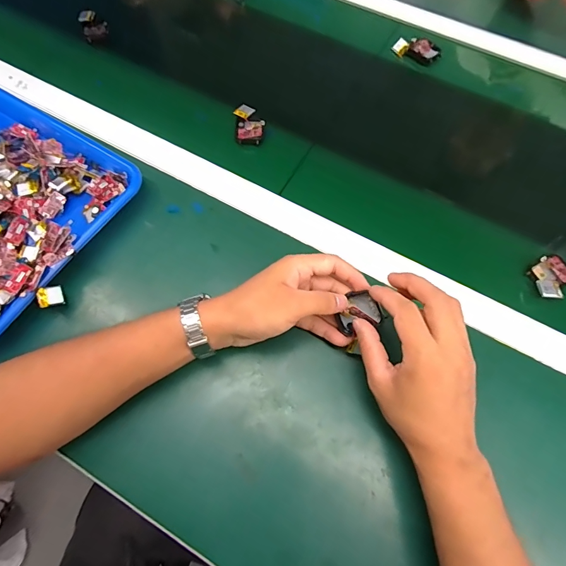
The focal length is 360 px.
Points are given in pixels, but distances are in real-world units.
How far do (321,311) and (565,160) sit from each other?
109.2cm

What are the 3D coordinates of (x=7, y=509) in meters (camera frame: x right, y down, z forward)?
(-0.647, 0.532, 0.855)

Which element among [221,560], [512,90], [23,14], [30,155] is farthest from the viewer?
[23,14]

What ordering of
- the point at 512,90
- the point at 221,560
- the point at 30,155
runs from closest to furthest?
the point at 221,560
the point at 30,155
the point at 512,90

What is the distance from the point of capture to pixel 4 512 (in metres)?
0.84

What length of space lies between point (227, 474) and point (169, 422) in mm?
68

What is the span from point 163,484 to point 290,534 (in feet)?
0.38

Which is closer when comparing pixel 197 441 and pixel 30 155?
pixel 197 441

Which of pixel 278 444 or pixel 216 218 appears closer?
pixel 278 444

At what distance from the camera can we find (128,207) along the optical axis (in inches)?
15.78

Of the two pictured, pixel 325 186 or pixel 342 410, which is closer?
pixel 342 410

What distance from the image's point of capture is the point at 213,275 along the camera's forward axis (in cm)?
39.7

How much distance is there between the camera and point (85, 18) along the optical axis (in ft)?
1.71

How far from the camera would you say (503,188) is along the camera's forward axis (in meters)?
1.11

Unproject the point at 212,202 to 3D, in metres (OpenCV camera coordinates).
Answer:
(-0.084, -0.096, 0.427)

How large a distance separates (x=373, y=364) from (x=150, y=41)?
1662mm

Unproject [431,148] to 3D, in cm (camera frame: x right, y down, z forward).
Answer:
(40.5, -36.6, 97.9)

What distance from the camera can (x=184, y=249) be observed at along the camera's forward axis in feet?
1.32

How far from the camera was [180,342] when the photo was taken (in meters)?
0.31

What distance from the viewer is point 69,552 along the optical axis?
0.47 metres

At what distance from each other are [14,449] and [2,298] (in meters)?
0.15

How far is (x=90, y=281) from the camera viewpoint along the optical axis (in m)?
0.38

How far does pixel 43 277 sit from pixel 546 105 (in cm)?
111.5
